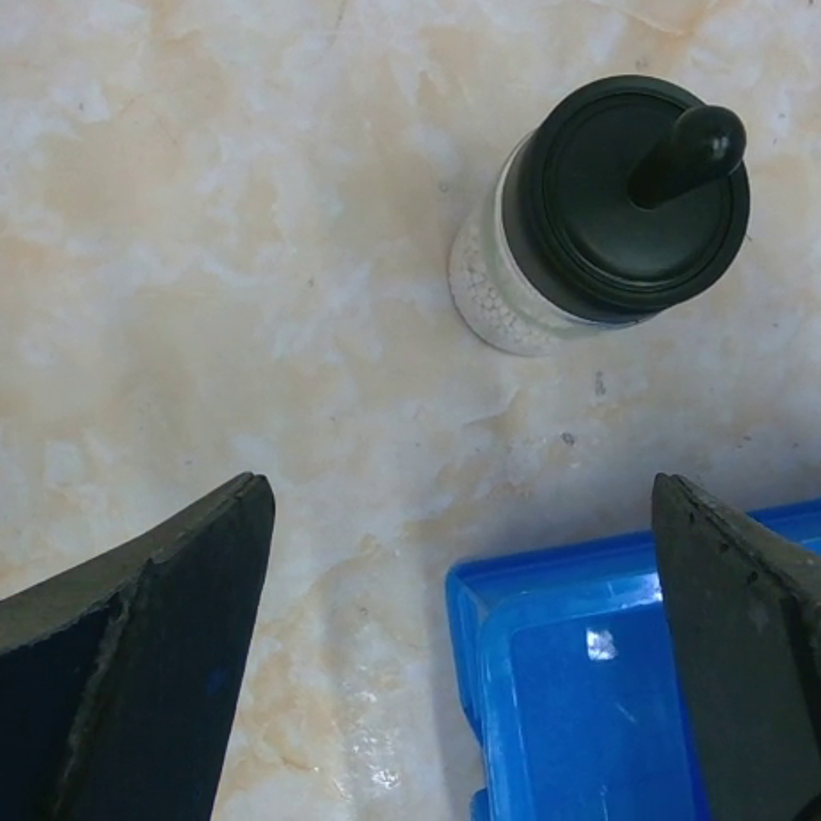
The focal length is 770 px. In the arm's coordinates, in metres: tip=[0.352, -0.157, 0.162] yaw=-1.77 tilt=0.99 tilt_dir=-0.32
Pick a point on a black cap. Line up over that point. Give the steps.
Black cap: pixel (621, 247)
Spot straight below the gripper: (388, 486)
Error right in the image ≈ 0.046 m
Error up in the image ≈ 0.060 m
Image right, in the arm's axes = (cos(yaw), sin(yaw)) = (cos(-1.77), sin(-1.77)) = (-0.198, -0.980)
Image up, in the arm's axes = (-sin(yaw), cos(yaw)) = (0.980, -0.198)
Move = error right × image right + error up × image up = 0.046 × (-0.198, -0.980) + 0.060 × (0.980, -0.198) = (0.050, -0.057) m
Target = tip + move = (0.352, -0.157) + (0.050, -0.057) = (0.402, -0.214) m
Length of the move = √(0.050² + (-0.057)²) = 0.076 m
Lined up to begin with (within 0.02 m)? 0.076 ≥ 0.02, so no
